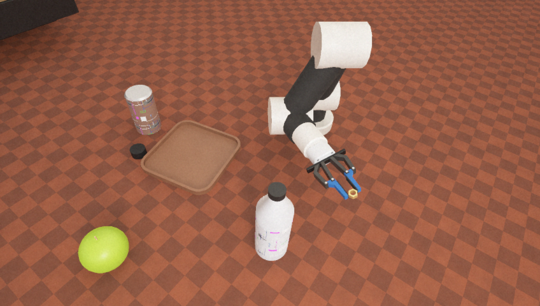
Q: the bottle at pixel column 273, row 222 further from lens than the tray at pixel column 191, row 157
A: no
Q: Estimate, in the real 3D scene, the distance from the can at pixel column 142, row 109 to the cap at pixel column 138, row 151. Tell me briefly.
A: 11 centimeters
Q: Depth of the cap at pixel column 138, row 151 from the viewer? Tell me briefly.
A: 78 centimeters or so.
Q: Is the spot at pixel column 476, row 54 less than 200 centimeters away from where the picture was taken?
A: yes
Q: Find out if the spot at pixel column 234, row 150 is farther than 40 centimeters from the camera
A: yes
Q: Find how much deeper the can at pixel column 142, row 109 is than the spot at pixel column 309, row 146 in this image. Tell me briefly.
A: Just about 11 centimeters.
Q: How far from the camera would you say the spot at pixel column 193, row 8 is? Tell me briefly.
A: About 138 centimeters.
